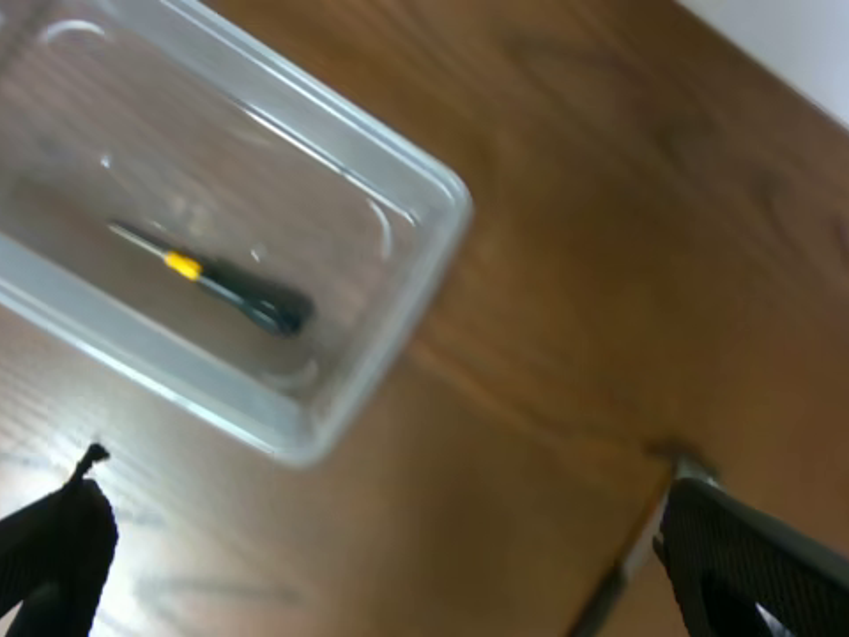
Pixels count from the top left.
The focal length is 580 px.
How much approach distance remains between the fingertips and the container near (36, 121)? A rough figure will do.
Looks like 33 cm.

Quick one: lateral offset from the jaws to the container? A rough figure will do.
Should be 24 cm to the left.

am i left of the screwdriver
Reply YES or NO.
NO

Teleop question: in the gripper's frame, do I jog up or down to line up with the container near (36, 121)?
Move up.

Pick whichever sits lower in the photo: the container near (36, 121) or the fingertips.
In the photo, the fingertips appear lower than the container near (36, 121).

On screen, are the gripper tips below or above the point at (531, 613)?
In the picture, the gripper tips are above the point at (531, 613).

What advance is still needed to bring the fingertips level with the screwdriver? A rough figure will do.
About 30 cm along the axis.

